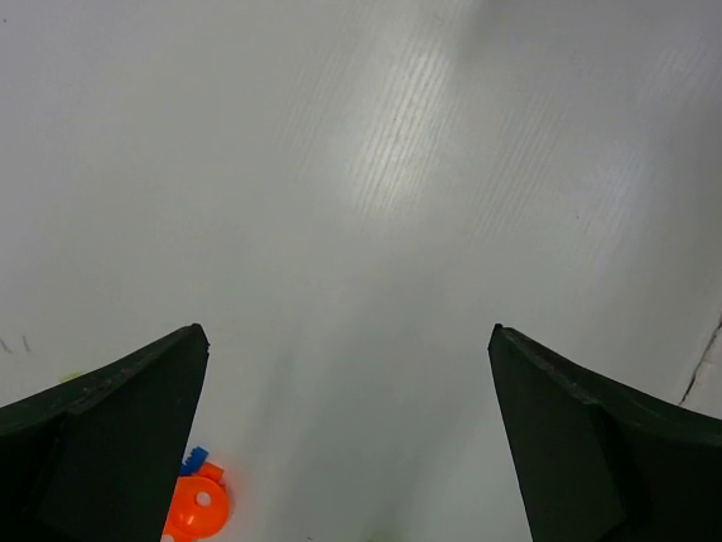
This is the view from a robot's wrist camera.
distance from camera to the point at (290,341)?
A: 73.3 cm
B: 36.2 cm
B: 36.2 cm

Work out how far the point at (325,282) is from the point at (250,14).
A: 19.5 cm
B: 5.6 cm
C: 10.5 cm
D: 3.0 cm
A: 19.5 cm

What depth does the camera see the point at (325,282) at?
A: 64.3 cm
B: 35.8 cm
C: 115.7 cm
B: 35.8 cm

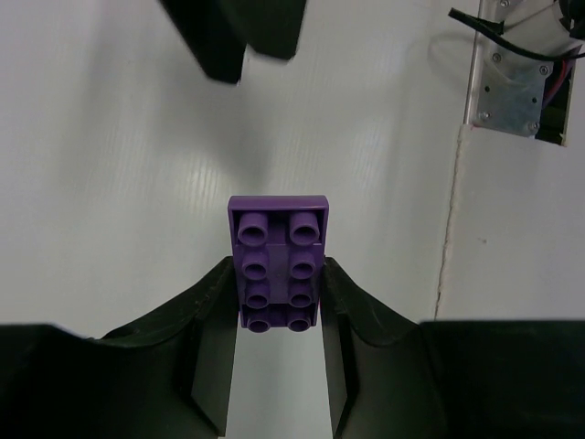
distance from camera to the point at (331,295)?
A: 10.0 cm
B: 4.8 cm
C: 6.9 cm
A: 10.0 cm

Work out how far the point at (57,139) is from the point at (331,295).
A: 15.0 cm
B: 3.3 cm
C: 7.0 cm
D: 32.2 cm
D: 32.2 cm

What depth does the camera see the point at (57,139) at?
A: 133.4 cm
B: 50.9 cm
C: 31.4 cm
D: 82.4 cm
C: 31.4 cm

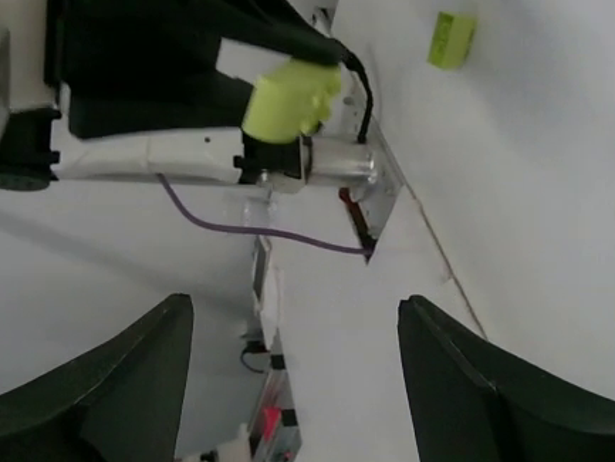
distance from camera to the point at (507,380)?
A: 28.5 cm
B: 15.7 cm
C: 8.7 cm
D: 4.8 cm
C: 8.7 cm

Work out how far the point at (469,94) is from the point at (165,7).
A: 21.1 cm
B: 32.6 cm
B: 32.6 cm

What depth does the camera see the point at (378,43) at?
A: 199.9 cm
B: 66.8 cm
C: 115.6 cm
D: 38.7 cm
B: 66.8 cm

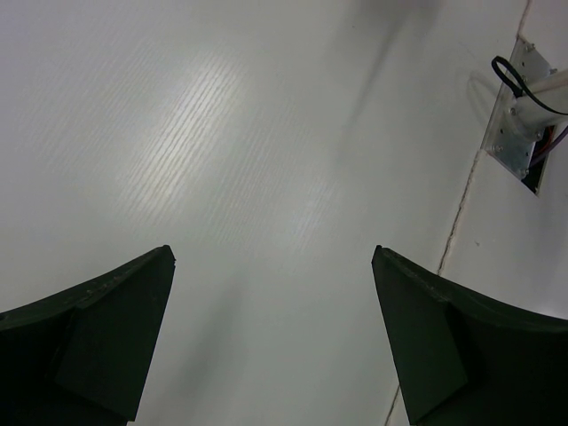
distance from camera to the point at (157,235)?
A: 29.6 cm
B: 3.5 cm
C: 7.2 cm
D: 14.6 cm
A: 29.6 cm

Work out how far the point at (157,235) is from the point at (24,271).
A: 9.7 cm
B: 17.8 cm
A: 9.7 cm

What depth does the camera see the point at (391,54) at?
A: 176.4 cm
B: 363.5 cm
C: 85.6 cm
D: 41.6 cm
D: 41.6 cm

